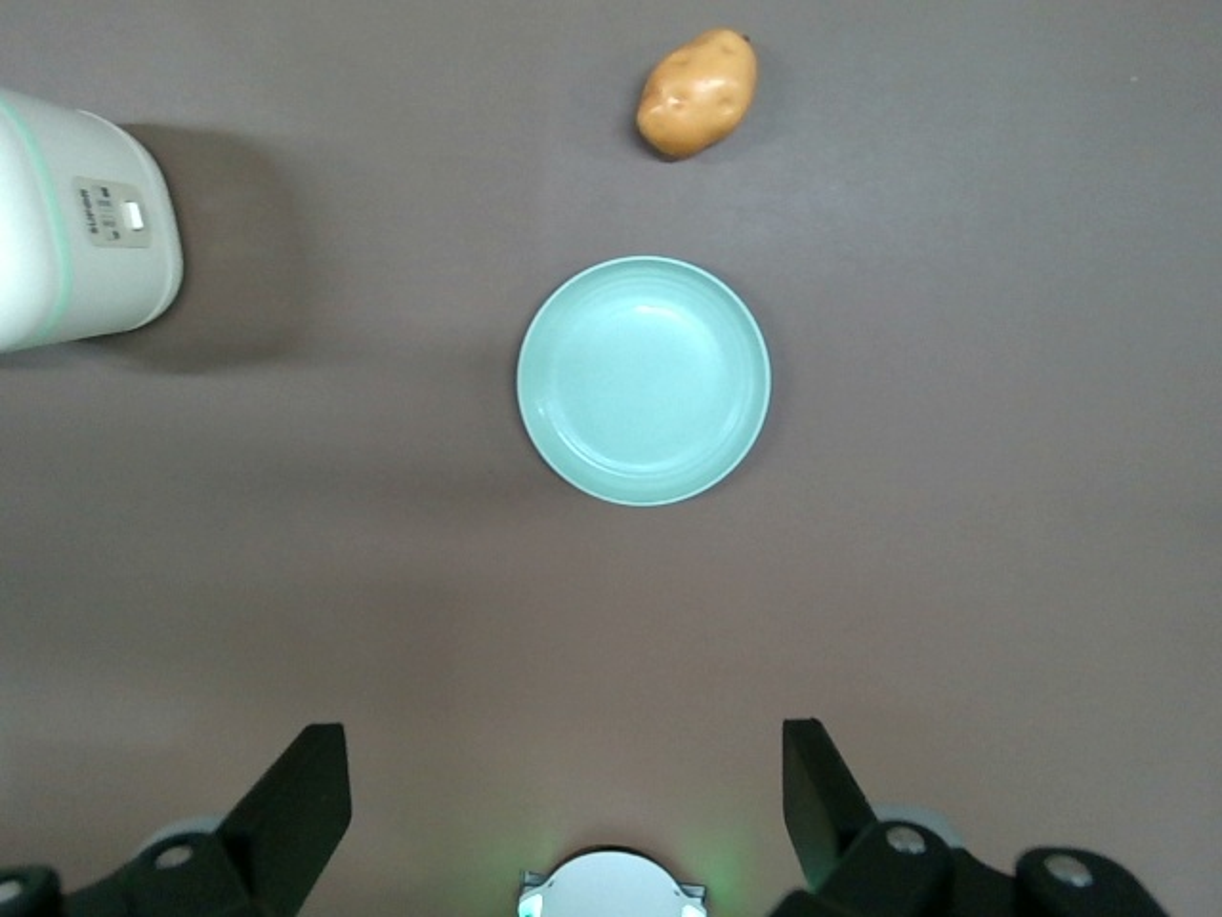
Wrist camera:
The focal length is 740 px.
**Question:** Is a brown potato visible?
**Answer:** yes

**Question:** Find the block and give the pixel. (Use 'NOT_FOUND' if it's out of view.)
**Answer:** NOT_FOUND

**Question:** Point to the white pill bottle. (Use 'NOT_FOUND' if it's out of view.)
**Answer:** NOT_FOUND

